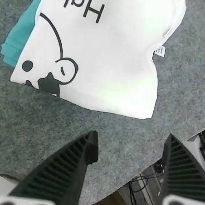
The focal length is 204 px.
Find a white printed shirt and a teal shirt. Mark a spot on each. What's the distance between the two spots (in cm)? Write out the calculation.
White printed shirt: pixel (107, 54), depth ≈ 20.7 cm
Teal shirt: pixel (14, 40), depth ≈ 20.9 cm
Gap across the image ≈ 9.6 cm
Depth gap = 20.9 - 20.7 = 0.2 cm
Distance = √(gap across the image² + depth gap²) = √(9.6² + 0.2²) = 9.6 cm
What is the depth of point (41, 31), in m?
0.198
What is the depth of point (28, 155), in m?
0.237
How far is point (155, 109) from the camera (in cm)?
30.9
